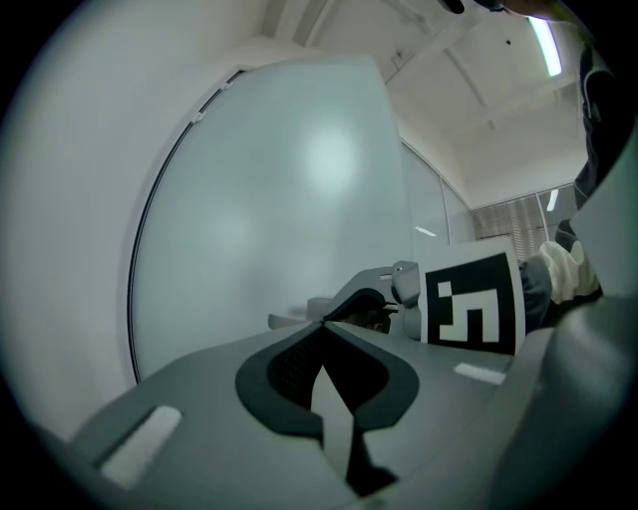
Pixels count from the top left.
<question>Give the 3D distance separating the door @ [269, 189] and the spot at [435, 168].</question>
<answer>155.8 centimeters</answer>
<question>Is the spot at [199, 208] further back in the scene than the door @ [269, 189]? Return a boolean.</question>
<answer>false</answer>
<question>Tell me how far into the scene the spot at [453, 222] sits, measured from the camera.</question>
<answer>119.2 centimeters</answer>
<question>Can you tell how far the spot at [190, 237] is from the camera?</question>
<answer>40.4 centimeters</answer>
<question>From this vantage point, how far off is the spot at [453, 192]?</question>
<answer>127.8 centimeters</answer>
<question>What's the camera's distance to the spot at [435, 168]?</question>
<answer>113.0 centimeters</answer>
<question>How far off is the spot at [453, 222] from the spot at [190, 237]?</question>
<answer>193.9 centimeters</answer>
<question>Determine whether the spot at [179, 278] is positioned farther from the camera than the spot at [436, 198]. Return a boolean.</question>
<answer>false</answer>
